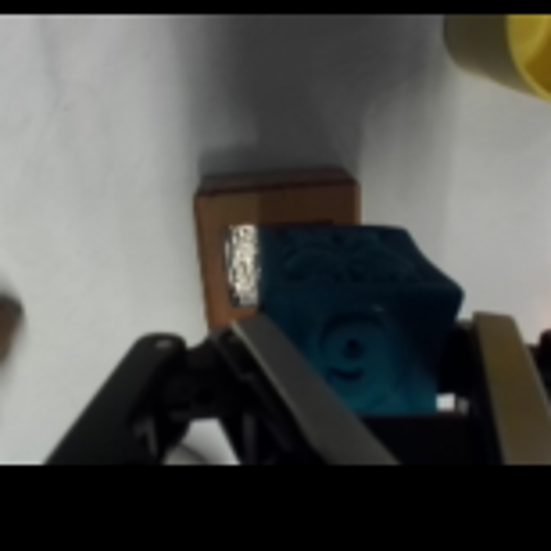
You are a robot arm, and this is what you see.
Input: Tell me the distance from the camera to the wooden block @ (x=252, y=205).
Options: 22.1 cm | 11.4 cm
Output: 22.1 cm
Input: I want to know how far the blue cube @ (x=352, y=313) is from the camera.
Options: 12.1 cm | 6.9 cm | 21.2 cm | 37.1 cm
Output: 12.1 cm
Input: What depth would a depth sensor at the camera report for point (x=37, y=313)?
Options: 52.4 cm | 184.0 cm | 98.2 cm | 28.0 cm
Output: 28.0 cm
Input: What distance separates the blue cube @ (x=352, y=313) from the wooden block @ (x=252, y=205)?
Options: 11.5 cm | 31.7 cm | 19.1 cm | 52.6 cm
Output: 11.5 cm
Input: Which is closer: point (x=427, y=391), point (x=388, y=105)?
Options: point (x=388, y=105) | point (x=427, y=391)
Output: point (x=427, y=391)
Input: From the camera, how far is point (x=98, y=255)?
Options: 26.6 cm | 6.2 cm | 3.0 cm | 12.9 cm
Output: 26.6 cm
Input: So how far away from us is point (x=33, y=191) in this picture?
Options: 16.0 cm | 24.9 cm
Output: 24.9 cm
